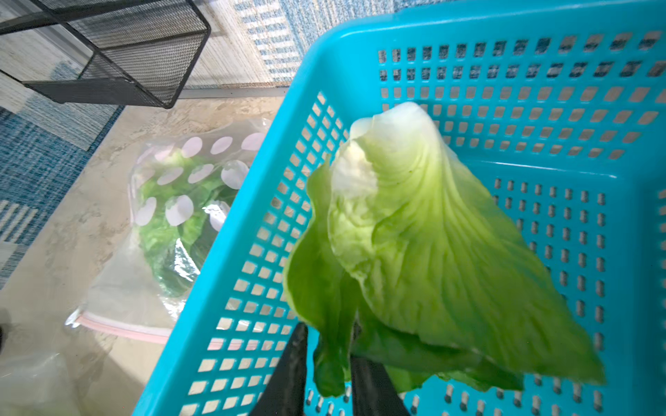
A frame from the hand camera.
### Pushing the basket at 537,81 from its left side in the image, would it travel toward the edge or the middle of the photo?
The edge

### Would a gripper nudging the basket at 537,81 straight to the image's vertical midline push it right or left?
Left

